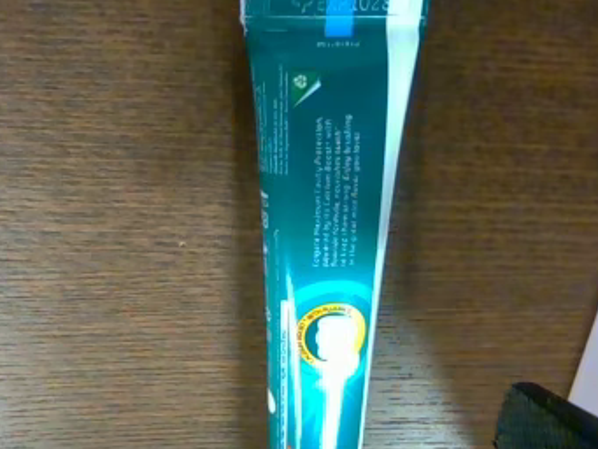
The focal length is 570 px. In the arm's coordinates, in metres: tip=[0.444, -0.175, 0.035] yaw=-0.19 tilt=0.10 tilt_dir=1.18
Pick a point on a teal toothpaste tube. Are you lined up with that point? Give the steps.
Teal toothpaste tube: at (334, 30)
Going straight down, the gripper lands at: (226, 295)
Offset right in the picture ~ 0.020 m
Offset up in the picture ~ 0.061 m
Picture right, in the arm's axes = (cos(yaw), sin(yaw)) = (cos(-0.19), sin(-0.19)) = (0.982, -0.189)
Picture up, in the arm's axes = (-sin(yaw), cos(yaw)) = (0.189, 0.982)
Move = offset right * picture right + offset up * picture up = 0.020 * (0.982, -0.189) + 0.061 * (0.189, 0.982) = (0.031, 0.056) m
Target = tip + move = (0.444, -0.175) + (0.031, 0.056) = (0.475, -0.119) m
Distance to move = sqrt(0.031**2 + 0.056**2) = 0.064 m
Lined up (within 0.02 m)? 0.064 >= 0.02, so no
